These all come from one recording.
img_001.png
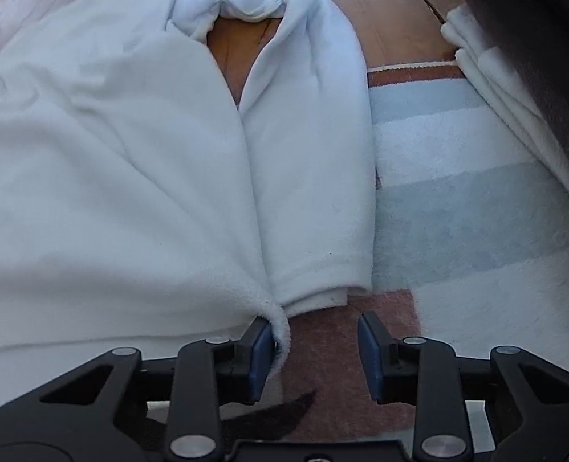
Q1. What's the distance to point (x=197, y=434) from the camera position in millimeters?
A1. 61

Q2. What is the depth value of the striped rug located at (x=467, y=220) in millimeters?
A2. 210

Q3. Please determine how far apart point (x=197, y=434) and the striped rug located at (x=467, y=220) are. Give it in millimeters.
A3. 188

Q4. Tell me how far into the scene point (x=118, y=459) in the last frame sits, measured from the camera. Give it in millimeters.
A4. 54

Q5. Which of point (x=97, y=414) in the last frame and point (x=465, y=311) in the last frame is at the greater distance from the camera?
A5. point (x=465, y=311) in the last frame

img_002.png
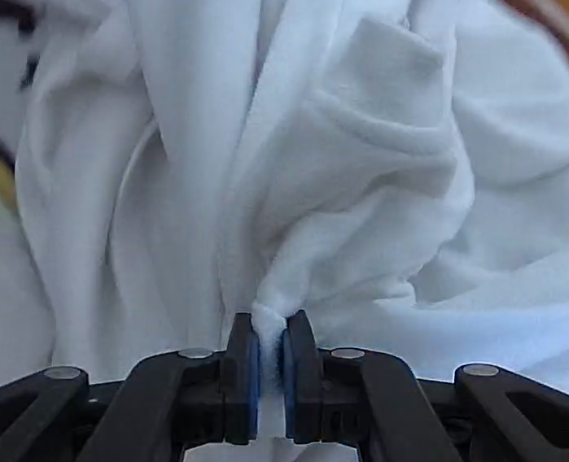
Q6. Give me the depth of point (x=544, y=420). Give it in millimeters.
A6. 82

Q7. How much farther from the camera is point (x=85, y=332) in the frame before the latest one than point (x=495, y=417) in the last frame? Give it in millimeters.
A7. 97

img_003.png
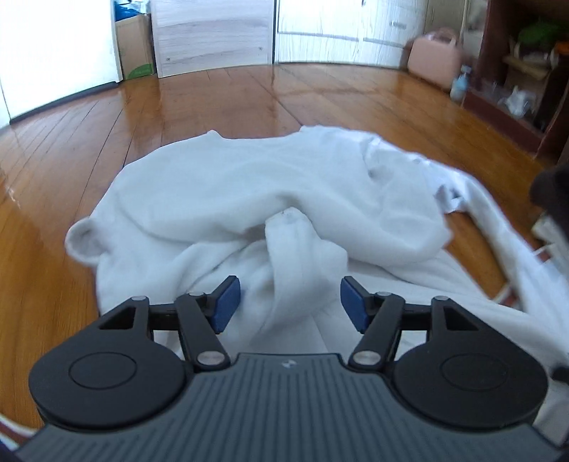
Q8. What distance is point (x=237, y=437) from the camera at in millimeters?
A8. 40

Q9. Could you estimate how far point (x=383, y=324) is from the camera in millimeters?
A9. 79

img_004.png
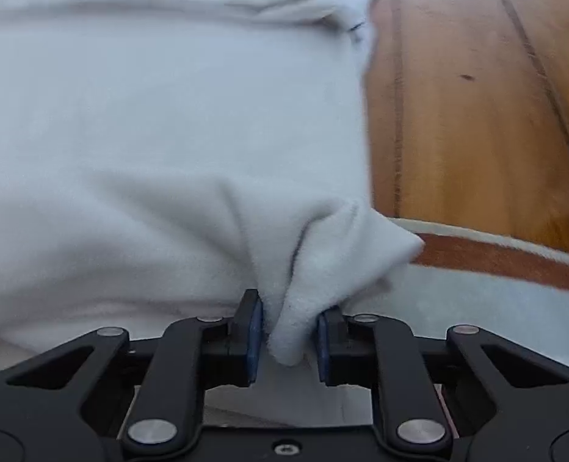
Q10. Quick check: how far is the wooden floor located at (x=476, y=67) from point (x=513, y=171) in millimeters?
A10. 109

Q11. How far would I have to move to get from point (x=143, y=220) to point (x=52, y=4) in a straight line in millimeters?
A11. 298

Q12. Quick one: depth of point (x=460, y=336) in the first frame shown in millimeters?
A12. 178

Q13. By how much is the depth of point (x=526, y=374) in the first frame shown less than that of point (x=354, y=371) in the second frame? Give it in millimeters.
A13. 22

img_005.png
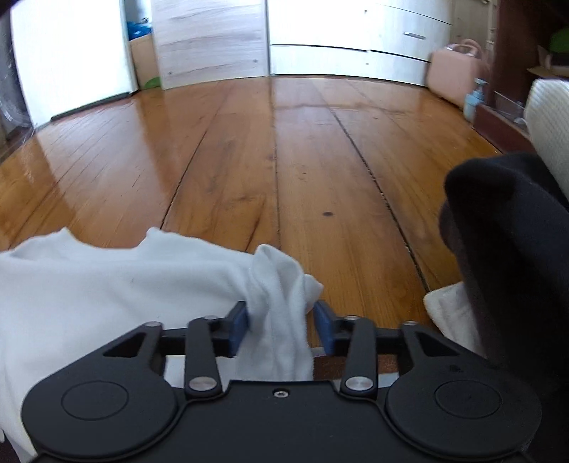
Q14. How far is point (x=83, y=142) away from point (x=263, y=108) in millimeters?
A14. 484

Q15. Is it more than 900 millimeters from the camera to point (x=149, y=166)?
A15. No.

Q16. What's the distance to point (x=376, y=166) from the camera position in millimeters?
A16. 343

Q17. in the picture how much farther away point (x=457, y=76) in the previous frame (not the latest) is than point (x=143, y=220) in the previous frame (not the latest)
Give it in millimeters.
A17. 146

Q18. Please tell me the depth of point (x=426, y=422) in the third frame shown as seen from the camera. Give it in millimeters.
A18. 40

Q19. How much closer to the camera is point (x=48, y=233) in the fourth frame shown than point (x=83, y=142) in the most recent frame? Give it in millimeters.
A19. 388

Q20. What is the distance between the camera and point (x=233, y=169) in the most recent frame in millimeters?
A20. 348

